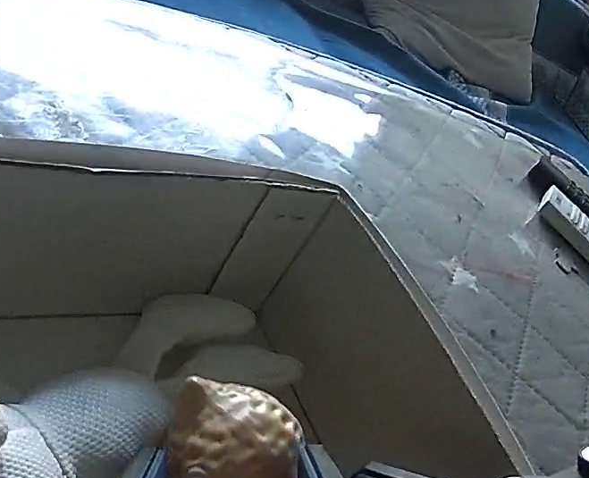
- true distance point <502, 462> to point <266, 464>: 7.3 centimeters
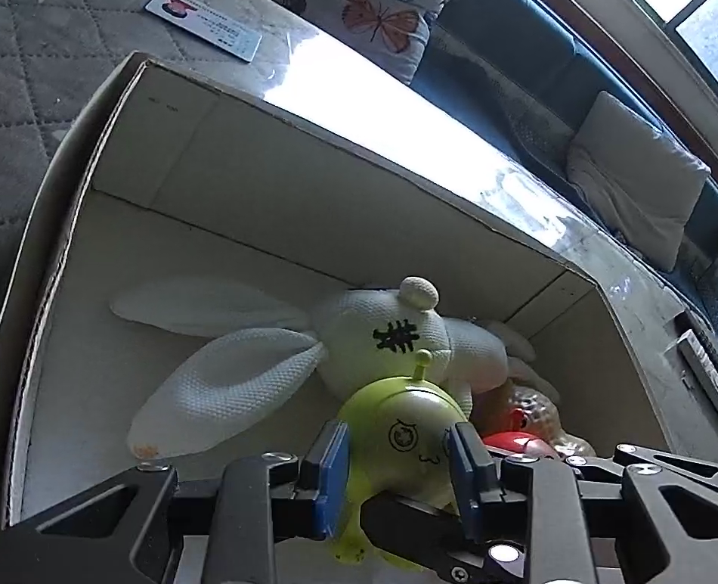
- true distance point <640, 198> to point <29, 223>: 200.2 centimeters
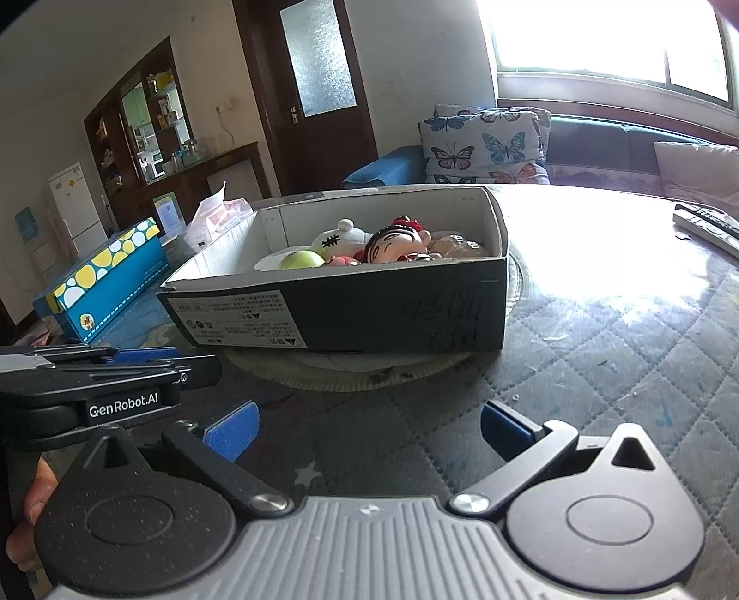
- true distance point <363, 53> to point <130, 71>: 249.3 centimeters
